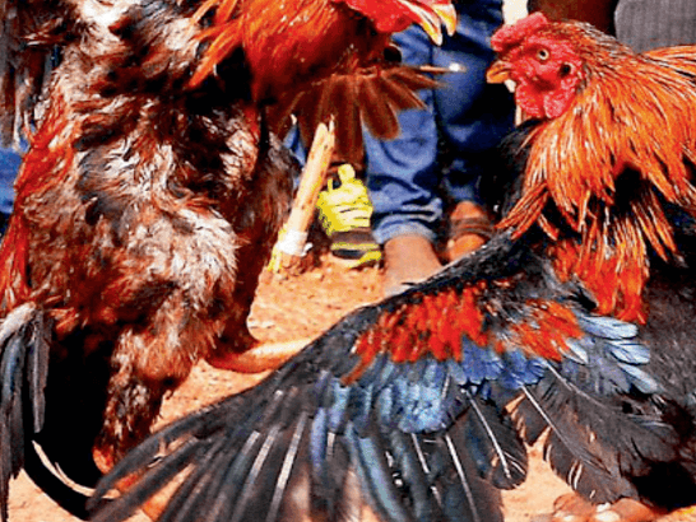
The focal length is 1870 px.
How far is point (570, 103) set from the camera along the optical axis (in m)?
3.34

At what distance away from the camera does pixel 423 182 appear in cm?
680

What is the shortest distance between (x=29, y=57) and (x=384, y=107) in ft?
2.77

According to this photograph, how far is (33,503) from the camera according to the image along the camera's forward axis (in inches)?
195

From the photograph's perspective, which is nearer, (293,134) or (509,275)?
(509,275)

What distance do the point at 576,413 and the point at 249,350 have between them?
3.57ft

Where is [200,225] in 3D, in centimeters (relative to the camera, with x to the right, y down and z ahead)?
(-29, -7, 373)

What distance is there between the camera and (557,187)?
10.8 feet

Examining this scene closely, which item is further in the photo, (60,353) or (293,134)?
(293,134)

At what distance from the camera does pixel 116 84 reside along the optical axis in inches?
150

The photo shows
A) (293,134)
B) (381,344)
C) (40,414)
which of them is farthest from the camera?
(293,134)

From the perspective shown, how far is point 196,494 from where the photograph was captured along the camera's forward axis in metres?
2.73

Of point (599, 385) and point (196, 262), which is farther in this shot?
point (196, 262)

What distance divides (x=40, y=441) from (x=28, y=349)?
0.25 metres

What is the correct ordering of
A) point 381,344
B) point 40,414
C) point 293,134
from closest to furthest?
point 381,344 < point 40,414 < point 293,134

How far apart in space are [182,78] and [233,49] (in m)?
0.12

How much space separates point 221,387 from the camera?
5793 mm

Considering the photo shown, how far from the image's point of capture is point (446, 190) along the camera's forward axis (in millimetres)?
7137

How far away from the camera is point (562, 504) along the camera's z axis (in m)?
3.93

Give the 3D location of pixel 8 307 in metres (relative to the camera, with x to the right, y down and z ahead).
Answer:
(-0.71, 0.10, 3.95)

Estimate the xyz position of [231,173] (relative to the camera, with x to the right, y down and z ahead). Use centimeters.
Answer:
(-23, -18, 378)

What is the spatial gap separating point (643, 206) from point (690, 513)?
54cm

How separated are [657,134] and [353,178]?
3.94 m
